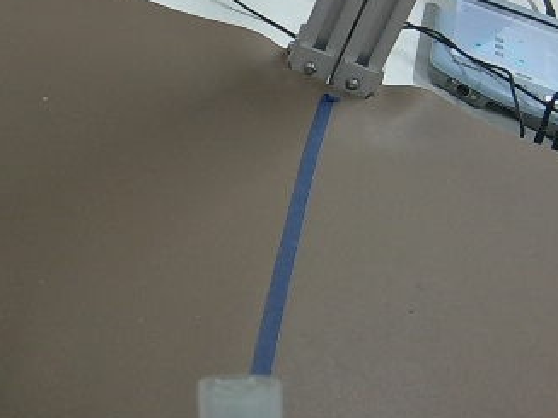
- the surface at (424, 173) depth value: 54.8 cm
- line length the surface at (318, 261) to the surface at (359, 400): 8.6 cm
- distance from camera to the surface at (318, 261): 45.8 cm
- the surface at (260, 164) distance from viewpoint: 50.2 cm
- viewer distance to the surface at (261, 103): 54.7 cm
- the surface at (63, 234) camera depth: 41.2 cm
